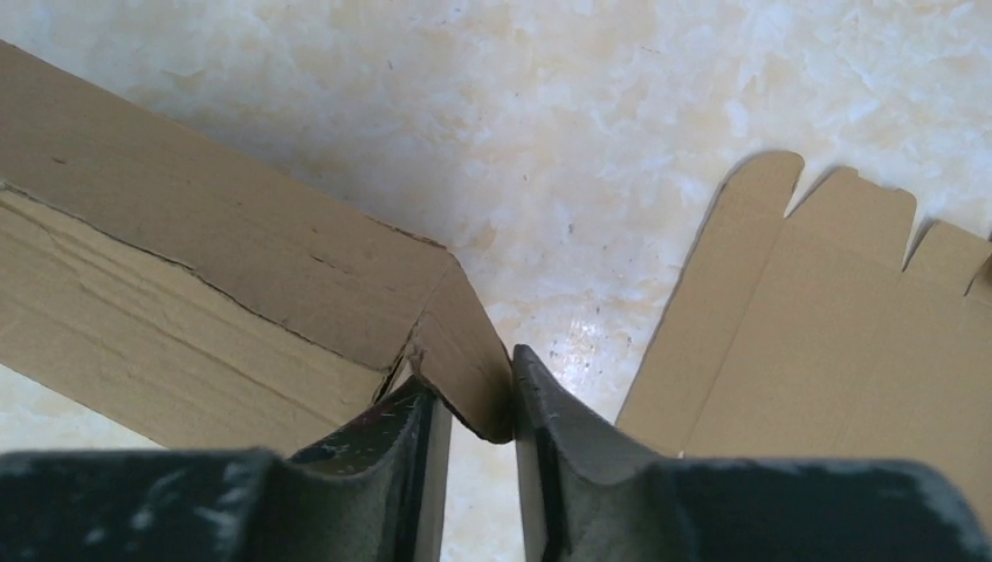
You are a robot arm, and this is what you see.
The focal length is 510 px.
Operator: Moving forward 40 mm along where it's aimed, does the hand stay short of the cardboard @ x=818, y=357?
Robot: yes
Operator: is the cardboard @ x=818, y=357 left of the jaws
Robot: no
